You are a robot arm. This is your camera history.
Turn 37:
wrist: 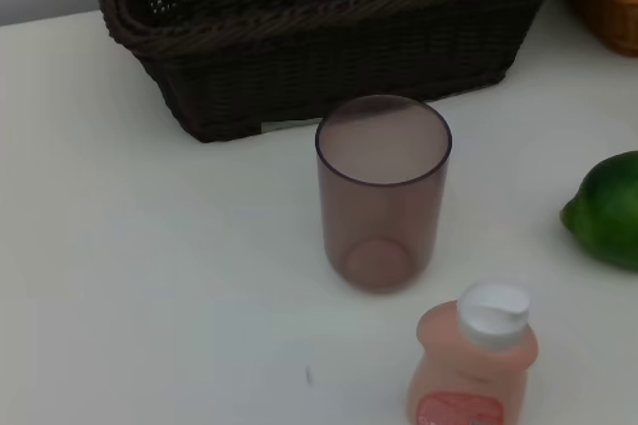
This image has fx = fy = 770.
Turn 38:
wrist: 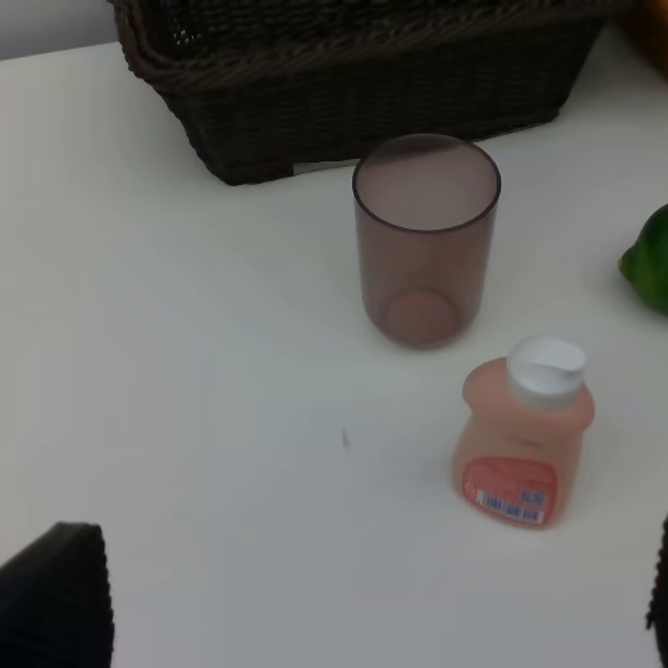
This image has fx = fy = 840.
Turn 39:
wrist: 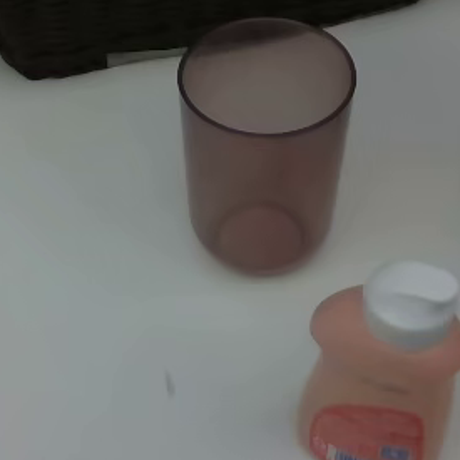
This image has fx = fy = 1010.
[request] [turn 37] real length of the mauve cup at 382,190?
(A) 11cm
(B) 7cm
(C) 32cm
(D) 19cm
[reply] A
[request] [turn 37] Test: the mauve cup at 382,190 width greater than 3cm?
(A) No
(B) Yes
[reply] B
